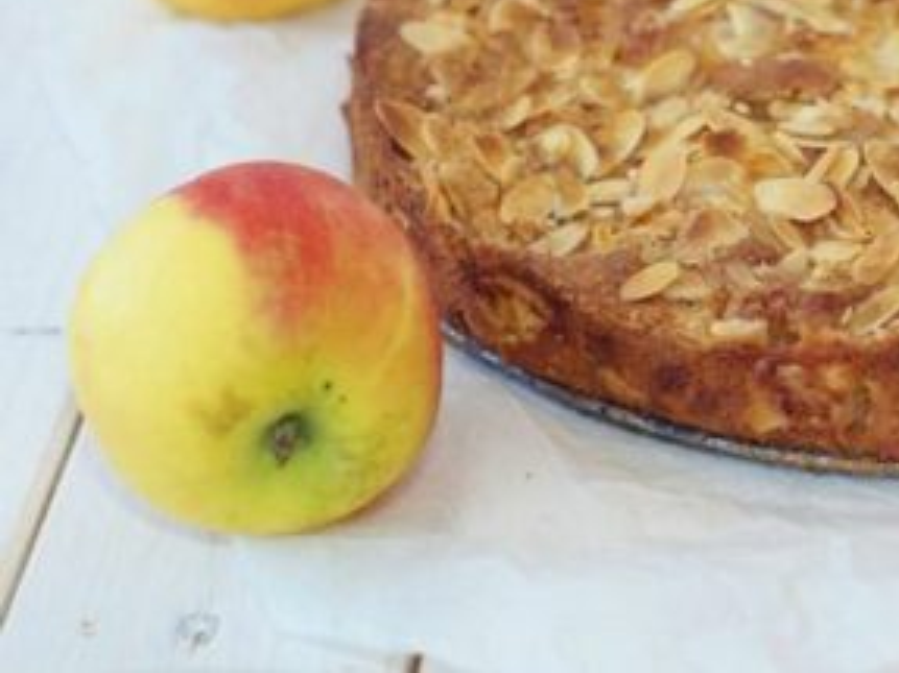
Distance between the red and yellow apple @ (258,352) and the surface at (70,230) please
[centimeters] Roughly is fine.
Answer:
~17 centimeters
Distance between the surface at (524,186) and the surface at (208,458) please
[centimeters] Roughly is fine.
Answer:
~11 centimeters
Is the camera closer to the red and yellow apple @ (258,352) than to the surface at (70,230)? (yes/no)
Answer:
yes
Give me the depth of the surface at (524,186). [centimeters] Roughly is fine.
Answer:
~98 centimeters
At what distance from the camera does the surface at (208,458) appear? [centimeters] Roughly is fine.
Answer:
~91 centimeters
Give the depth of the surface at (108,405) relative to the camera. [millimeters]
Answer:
~906 millimeters
